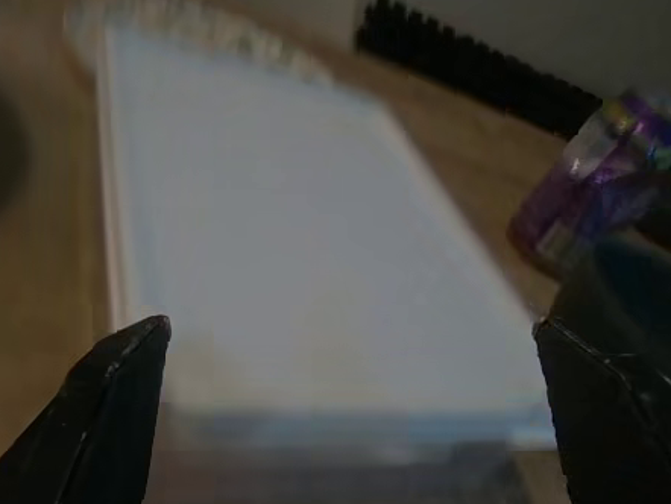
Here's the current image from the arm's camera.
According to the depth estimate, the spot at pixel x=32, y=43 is 32.3 cm from the camera.
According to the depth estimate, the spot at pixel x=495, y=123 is 59.6 cm from the camera.
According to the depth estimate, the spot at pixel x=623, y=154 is 33.7 cm from the camera.
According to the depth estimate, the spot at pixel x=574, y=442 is 9.3 cm from the camera.
